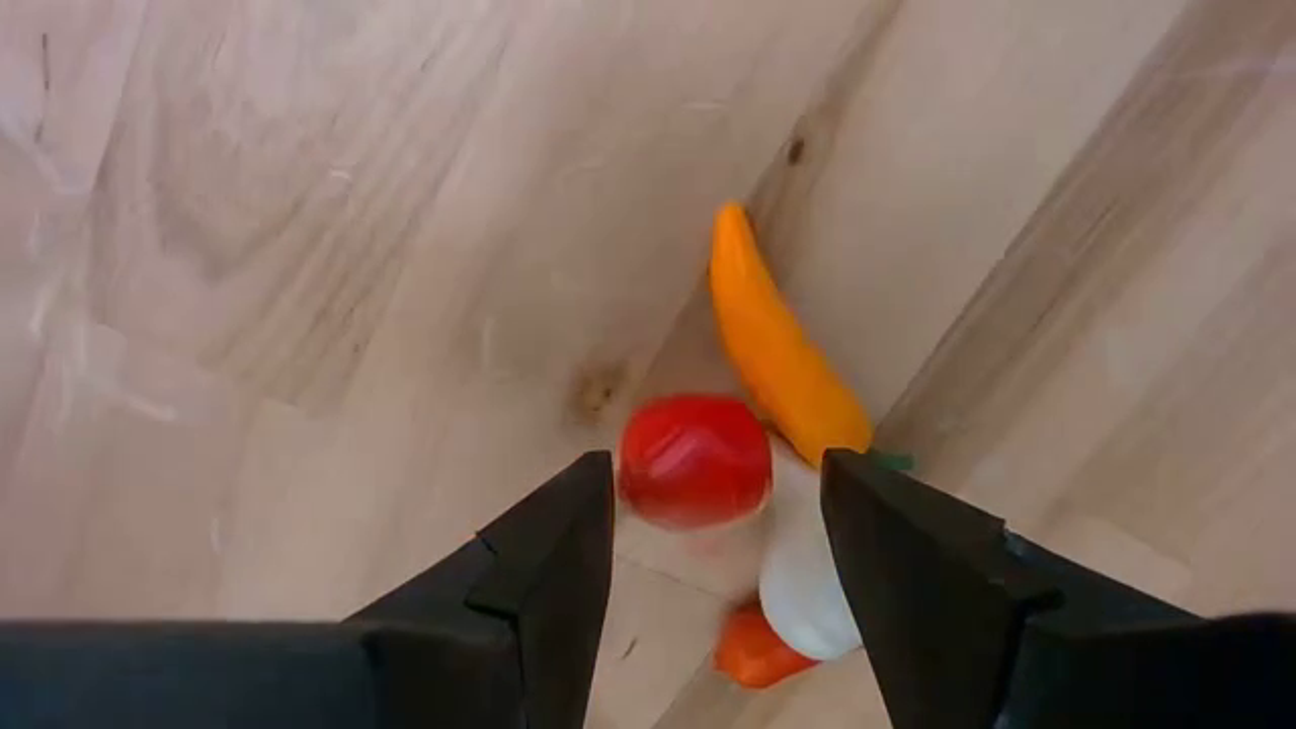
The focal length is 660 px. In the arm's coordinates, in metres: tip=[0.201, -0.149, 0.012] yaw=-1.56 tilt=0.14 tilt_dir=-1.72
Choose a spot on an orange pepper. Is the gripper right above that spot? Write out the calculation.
Orange pepper: pixel (782, 363)
Spot straight below the gripper: (713, 485)
Offset right in the image: about 0.013 m
Offset up in the image: about 0.018 m
Image right, in the arm's axes = (cos(yaw), sin(yaw)) = (cos(-1.56), sin(-1.56)) = (0.011, -1.000)
Image up, in the arm's axes = (-sin(yaw), cos(yaw)) = (1.000, 0.011)
Move = offset right * image right + offset up * image up = 0.013 * (0.011, -1.000) + 0.018 * (1.000, 0.011) = (0.018, -0.013) m
New position = tip + move = (0.201, -0.149) + (0.018, -0.013) = (0.219, -0.162) m
Length of the move = sqrt(0.018^2 + (-0.013)^2) = 0.022 m
Lined up (within 0.02 m)? 0.022 >= 0.02, so no
